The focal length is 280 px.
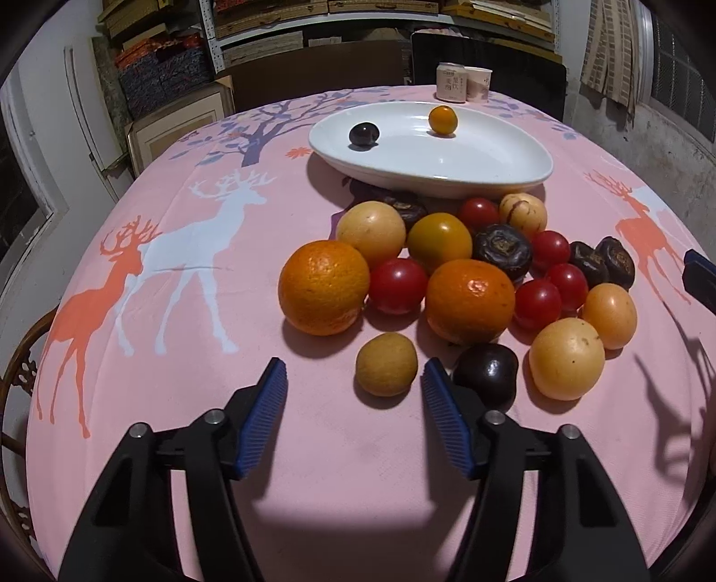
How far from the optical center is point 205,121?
0.989 m

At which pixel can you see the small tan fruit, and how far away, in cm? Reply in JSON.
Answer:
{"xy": [386, 364], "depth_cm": 10.8}

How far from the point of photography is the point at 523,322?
124 mm

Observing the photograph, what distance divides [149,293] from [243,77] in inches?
52.11

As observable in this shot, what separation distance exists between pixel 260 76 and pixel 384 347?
55.53 inches

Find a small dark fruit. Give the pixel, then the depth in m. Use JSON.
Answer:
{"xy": [364, 134], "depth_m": 0.252}

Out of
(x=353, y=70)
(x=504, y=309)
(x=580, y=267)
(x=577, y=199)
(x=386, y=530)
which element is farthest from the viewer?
(x=353, y=70)

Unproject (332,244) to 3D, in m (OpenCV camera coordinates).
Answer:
(-0.010, -0.024, 0.127)

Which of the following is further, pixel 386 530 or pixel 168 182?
pixel 168 182

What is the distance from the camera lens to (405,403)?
0.118 meters

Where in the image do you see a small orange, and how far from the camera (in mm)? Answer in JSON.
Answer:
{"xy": [443, 120], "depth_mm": 270}

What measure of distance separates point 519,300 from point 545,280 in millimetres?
21

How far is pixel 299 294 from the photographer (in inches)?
4.46

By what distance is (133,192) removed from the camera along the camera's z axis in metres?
0.305

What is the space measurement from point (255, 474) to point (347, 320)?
0.085m

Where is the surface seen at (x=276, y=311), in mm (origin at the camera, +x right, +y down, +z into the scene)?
(-45, 9, 155)

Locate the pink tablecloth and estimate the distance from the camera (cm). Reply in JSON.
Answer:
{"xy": [179, 314], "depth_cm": 15.7}

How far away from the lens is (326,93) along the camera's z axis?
0.524 metres

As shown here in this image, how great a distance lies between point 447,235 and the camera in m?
0.139

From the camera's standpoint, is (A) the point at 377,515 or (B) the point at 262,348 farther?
(B) the point at 262,348

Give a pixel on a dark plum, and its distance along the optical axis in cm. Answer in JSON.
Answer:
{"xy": [486, 372], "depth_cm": 9.9}

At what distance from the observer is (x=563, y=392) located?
93 millimetres

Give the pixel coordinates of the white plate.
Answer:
[515,175]
